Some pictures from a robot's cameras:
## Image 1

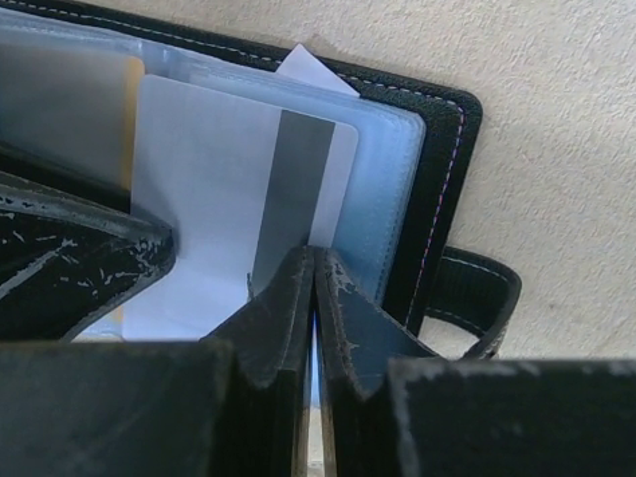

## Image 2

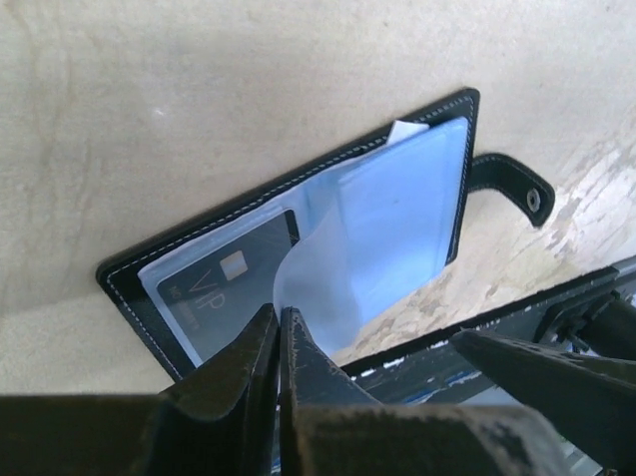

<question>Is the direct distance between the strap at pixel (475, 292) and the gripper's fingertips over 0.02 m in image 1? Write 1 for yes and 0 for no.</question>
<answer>1</answer>
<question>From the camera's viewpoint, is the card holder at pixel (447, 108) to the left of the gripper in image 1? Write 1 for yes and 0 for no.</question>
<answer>0</answer>
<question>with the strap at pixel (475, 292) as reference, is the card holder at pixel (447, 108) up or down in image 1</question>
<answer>Up.</answer>
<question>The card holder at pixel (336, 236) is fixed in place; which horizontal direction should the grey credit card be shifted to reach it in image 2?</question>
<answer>Right.</answer>
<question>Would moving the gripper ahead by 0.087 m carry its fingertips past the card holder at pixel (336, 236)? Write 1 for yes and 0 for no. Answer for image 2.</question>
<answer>1</answer>
